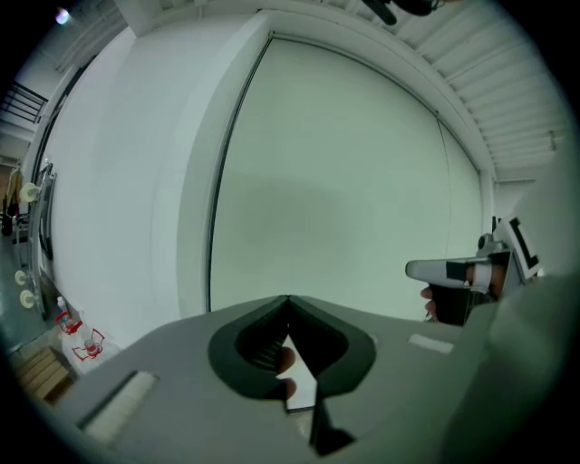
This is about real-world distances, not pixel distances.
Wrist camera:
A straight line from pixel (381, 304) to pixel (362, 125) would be 989 mm long.
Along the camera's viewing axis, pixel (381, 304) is 626 mm out.
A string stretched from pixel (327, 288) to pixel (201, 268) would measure 531 mm.
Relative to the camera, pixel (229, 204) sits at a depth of 492 mm.
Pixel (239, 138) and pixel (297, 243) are 498 mm apart.
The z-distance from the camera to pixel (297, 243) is 540 mm.
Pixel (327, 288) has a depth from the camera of 571 mm.
